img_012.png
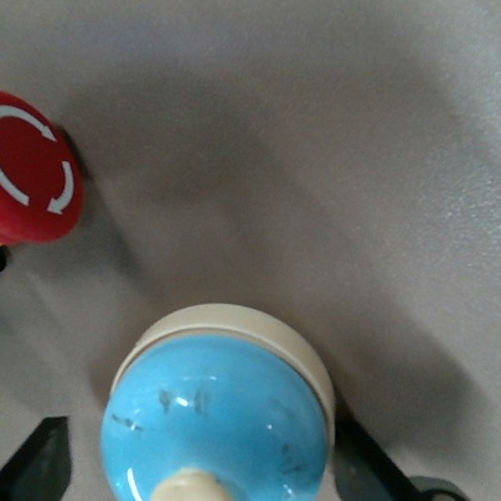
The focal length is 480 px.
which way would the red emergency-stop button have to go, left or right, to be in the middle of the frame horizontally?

right

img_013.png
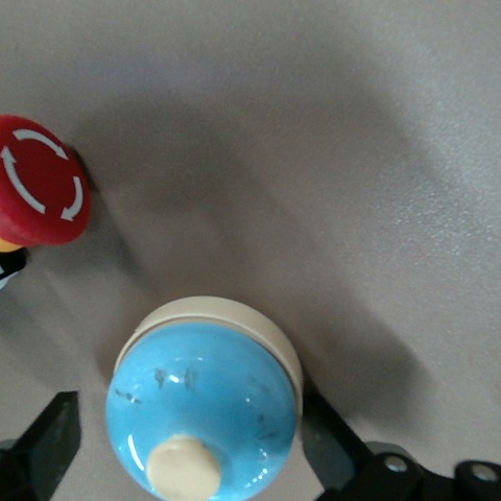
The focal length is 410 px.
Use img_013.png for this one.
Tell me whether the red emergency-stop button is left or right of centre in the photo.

left

